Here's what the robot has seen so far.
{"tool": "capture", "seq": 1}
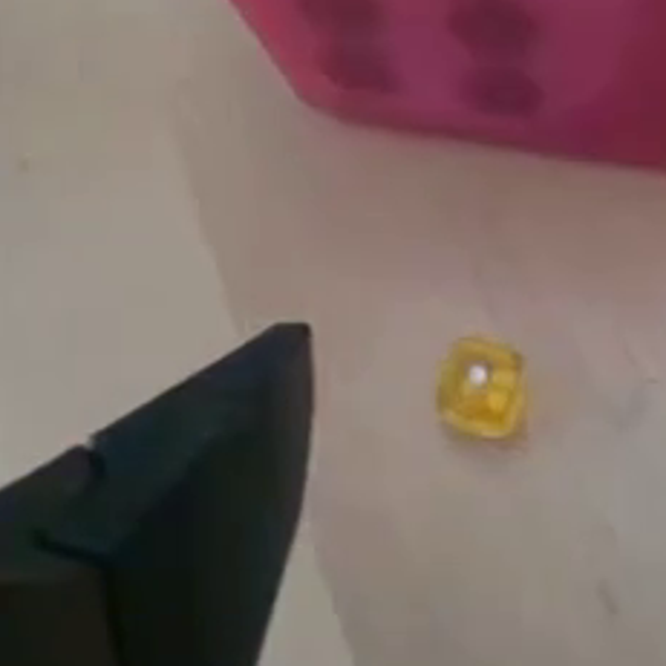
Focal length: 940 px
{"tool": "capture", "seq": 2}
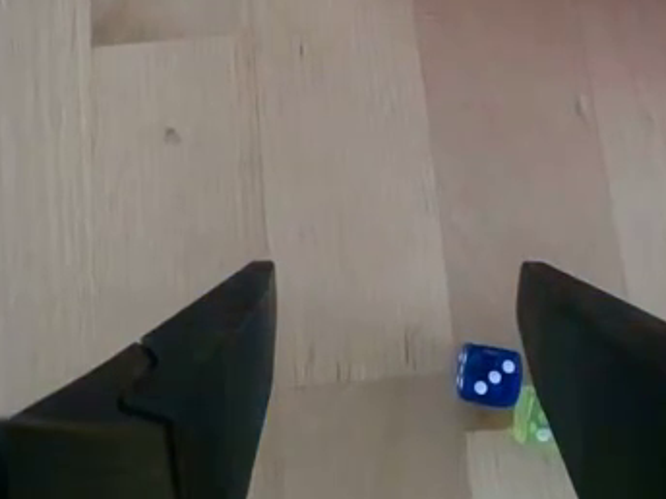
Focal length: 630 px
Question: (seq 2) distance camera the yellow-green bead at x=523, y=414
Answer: 0.155 m

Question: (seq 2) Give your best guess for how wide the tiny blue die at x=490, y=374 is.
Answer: 0.015 m

